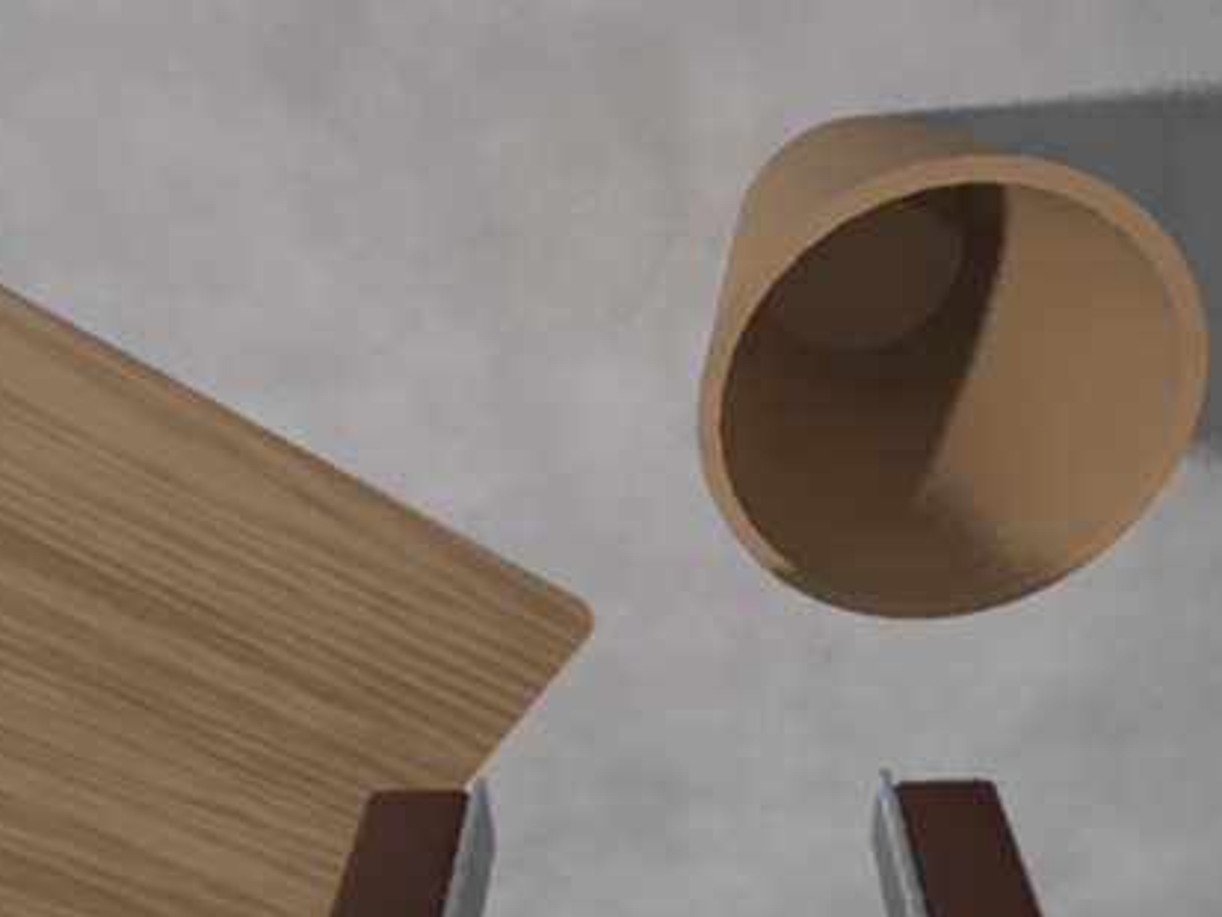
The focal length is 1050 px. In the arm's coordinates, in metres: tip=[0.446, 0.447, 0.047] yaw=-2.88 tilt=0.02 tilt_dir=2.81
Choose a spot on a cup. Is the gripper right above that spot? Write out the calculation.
Cup: at (942, 371)
Spot straight below the gripper: (667, 356)
Gap right in the image ≈ 0.050 m
Gap up in the image ≈ 0.005 m
Image right, in the arm's axes = (cos(yaw), sin(yaw)) = (cos(-2.88), sin(-2.88)) = (-0.966, -0.259)
Image up, in the arm's axes = (-sin(yaw), cos(yaw)) = (0.259, -0.966)
Move = gap right × image right + gap up × image up = 0.050 × (-0.966, -0.259) + 0.005 × (0.259, -0.966) = (-0.047, -0.018) m
Target = tip + move = (0.446, 0.447) + (-0.047, -0.018) = (0.399, 0.429) m
Distance to move = √((-0.047)² + (-0.018)²) = 0.050 m
Lined up (within 0.02 m)? 0.050 ≥ 0.02, so no
